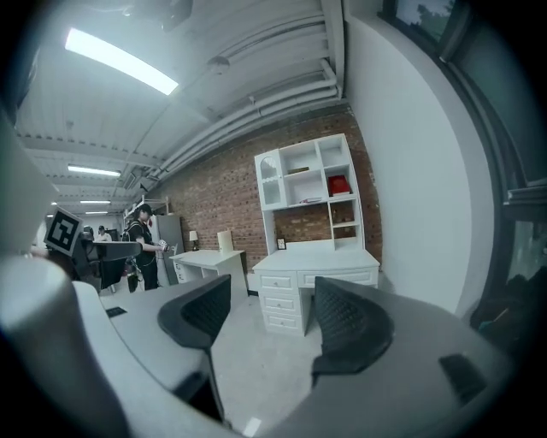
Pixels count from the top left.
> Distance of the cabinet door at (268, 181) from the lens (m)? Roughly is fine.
1.4 meters
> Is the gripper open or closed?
The gripper is open, with a gap between its two black fingers.
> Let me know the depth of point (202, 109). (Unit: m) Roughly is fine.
1.4 meters
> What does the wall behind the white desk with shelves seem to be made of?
Brick
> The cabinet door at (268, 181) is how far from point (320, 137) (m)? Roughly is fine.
0.9 meters
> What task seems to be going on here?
Unclear; perhaps approaching a desk
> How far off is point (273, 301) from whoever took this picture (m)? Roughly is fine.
1.0 meters
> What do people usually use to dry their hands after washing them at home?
A towel
